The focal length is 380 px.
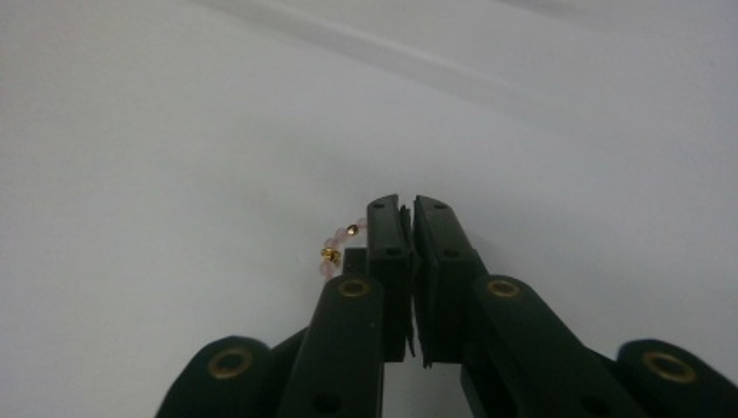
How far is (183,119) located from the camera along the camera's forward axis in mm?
155

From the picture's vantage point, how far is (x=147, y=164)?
146mm

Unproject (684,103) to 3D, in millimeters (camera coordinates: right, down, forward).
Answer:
(131, -43, 155)

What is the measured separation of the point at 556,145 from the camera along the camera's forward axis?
0.482 ft

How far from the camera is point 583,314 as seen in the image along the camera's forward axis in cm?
11.9

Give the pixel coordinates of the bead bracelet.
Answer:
[336,246]

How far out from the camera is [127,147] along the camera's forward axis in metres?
0.15

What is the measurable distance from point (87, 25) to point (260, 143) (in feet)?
0.38

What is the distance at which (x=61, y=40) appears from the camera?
17.6cm

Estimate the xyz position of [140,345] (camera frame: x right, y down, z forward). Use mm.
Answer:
(-71, 43, 118)

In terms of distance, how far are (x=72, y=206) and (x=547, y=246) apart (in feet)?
0.56

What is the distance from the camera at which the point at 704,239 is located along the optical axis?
0.13 metres

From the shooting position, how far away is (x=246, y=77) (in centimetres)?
16.5

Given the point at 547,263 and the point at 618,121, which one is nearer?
the point at 547,263

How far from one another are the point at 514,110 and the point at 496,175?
0.108ft

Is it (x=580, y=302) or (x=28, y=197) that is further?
(x=28, y=197)

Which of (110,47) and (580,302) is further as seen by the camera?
(110,47)

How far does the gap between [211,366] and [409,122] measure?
119 millimetres
